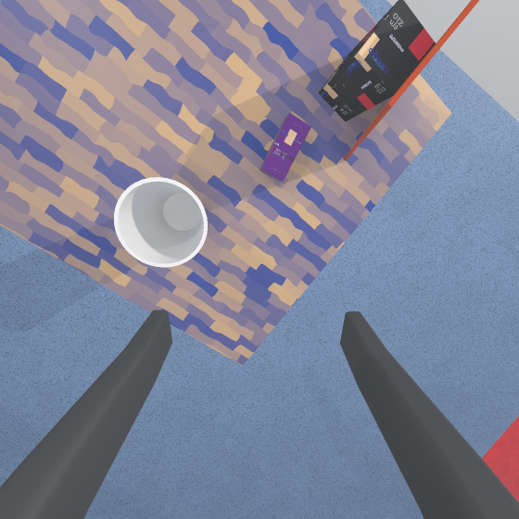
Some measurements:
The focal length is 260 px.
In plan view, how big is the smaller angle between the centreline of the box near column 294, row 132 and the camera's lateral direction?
62°
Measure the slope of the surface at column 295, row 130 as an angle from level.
0°
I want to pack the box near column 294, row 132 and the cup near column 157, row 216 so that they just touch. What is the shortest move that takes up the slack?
7.4 centimeters
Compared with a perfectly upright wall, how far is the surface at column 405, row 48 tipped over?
90°
